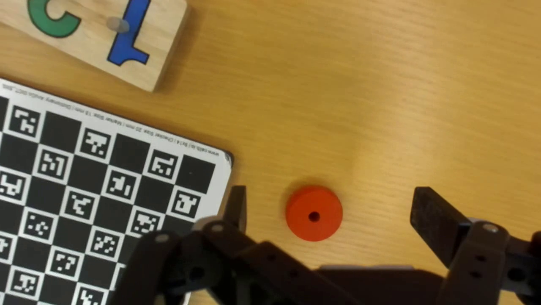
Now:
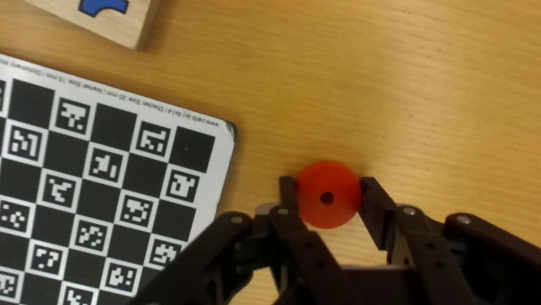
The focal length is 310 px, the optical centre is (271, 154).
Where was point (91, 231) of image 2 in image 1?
[105, 240]
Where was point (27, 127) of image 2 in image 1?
[55, 151]
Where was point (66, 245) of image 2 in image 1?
[83, 251]
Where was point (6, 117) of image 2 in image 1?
[39, 143]
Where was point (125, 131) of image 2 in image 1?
[139, 157]
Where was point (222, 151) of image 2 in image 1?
[221, 176]
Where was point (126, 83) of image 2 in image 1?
[142, 117]
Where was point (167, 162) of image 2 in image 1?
[174, 183]
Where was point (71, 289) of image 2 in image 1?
[84, 290]
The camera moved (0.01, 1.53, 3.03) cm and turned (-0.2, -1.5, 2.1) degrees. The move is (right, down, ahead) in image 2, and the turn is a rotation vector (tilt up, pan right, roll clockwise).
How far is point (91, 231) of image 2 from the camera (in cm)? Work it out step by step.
Match in image 1: (105, 240)
Lens distortion: small
Corrected for the turn = (105, 240) rotated by (0.2, 1.5, -2.1) degrees = (119, 243)
Parallax in x = 119 − 91 = 28 px
Pixels from centre = 119 − 271 = -152 px
Depth = (focal length × move right − pixels from centre × move ahead) / parallax = (310 × 0.01 − (-152) × 3.03) / 28 = (3.1 − (-460.56)) / 28 = 463.66 / 28 = 16.6 cm
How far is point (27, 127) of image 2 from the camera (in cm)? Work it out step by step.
Match in image 1: (55, 151)
Lens distortion: small
Corrected for the turn = (55, 151) rotated by (0.2, 1.5, -2.1) degrees = (67, 158)
Parallax in x = 67 − 27 = 40 px
Pixels from centre = 67 − 271 = -204 px
Depth = (focal length × move right − pixels from centre × move ahead) / parallax = (310 × 0.01 − (-204) × 3.03) / 40 = (3.1 − (-618.12)) / 40 = 621.22 / 40 = 15.5 cm
